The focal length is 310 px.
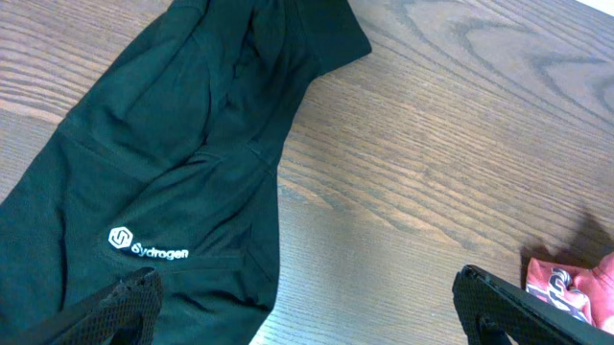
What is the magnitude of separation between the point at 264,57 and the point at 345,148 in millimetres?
129

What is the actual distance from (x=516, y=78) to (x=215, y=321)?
1.482 ft

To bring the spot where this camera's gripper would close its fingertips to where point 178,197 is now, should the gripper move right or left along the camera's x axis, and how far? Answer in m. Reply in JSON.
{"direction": "left", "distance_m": 0.122}

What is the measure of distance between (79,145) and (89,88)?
6.1cm

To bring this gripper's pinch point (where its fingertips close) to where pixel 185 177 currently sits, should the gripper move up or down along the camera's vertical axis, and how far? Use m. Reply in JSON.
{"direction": "up", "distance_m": 0.029}

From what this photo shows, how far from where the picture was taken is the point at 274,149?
0.33 m

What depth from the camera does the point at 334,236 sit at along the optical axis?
0.34m

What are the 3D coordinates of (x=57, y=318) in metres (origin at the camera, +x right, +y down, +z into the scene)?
(-0.051, 0.029, 0.062)

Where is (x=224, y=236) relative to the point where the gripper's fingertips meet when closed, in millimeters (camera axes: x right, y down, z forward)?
(-85, 30, 219)

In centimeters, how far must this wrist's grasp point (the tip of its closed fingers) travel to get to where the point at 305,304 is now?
26.5

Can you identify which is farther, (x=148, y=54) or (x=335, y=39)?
(x=335, y=39)

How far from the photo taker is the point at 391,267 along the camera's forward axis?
35.2 centimetres

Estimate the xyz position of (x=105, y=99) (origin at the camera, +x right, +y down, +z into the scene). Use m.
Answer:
(-0.199, -0.072, 0.300)

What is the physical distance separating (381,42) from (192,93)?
0.22m

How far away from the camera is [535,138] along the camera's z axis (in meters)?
0.39

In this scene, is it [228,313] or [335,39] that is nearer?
[228,313]

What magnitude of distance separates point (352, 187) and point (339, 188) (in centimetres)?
1.5

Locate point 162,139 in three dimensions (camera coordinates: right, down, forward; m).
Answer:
(-0.146, -0.034, 0.309)

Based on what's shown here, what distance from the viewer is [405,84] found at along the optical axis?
36.5 centimetres

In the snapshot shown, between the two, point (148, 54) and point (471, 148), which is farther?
point (471, 148)

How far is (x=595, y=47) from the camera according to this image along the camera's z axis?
405mm

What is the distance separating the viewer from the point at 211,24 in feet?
1.03

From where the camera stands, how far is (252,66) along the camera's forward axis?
0.32m

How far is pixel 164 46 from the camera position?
0.30m

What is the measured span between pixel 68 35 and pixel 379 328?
45.3 cm
